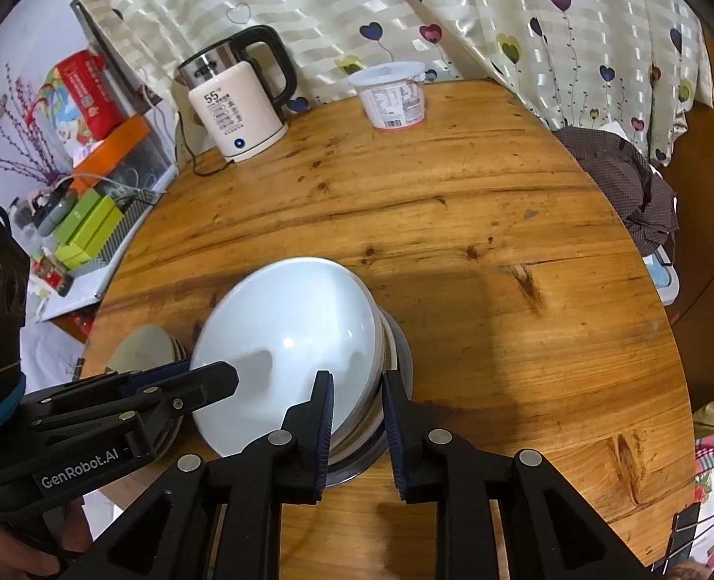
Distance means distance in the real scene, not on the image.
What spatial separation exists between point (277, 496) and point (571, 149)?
78.7 centimetres

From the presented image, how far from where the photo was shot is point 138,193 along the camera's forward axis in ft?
1.950

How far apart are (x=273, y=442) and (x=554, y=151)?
1.345 ft

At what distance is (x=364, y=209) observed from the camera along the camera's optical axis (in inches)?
12.06

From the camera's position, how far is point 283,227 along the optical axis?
1.085ft

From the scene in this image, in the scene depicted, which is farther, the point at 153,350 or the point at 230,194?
the point at 230,194

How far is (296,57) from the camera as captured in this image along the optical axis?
1.495 ft

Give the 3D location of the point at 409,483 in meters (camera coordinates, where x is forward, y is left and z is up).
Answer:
(0.065, -0.014, -0.050)

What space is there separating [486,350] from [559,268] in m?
0.097

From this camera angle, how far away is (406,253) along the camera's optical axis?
0.840 feet

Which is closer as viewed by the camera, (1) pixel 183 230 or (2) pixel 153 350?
(2) pixel 153 350

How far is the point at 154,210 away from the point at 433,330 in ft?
2.098

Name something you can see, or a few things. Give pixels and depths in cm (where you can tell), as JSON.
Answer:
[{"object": "white bowl", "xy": [285, 332], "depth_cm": 17.7}, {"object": "electric kettle", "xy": [237, 109], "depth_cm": 42.5}, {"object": "steel bowl", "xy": [399, 351]}, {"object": "white plastic tub", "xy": [392, 99], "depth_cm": 35.2}, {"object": "beige plate", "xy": [145, 351], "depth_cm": 25.1}, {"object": "dark cloth", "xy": [635, 186]}]

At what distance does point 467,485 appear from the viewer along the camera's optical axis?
5.6cm

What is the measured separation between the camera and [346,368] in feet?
0.507

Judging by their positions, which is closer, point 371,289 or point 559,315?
point 559,315

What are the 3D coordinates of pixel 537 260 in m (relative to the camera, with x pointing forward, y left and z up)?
(0.213, -0.148, 0.025)

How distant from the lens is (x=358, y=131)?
0.428 m
